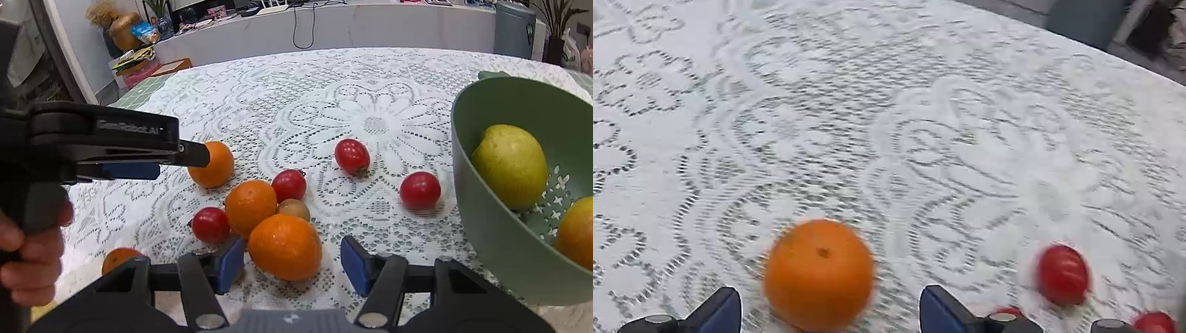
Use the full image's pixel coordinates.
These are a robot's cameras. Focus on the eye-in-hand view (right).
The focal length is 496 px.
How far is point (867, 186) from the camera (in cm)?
27.5
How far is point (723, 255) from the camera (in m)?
0.224
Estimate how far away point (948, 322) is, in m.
0.120
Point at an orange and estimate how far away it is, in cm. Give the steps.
Location: (819, 275)
Edge pixels: (785, 323), (853, 229)
Size in pixels = sqrt((853 - 785)^2 + (323 - 229)^2) = 116 px
True size: about 4.7 cm
Distance from the camera = focal length * true size / size in pixels = 496 * 4.7 / 116 = 20.1 cm
